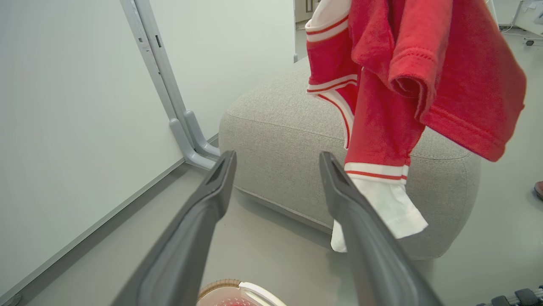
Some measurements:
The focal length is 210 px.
1. Need the closer of the spot at pixel (263,233) and the seat at (275,140) to the camera.
Options: the seat at (275,140) | the spot at pixel (263,233)
the seat at (275,140)
2. Need the closer of the spot at pixel (414,40) and the spot at pixel (275,11) to the camera.
Options: the spot at pixel (414,40) | the spot at pixel (275,11)
the spot at pixel (414,40)
3. Need the closer of the spot at pixel (53,100) and the spot at pixel (155,145) to the camera.
Options: the spot at pixel (53,100) | the spot at pixel (155,145)
the spot at pixel (53,100)
4. How far back from the lens is the spot at pixel (246,126)?
Options: 168 centimetres | 89 centimetres | 47 centimetres | 315 centimetres
47 centimetres
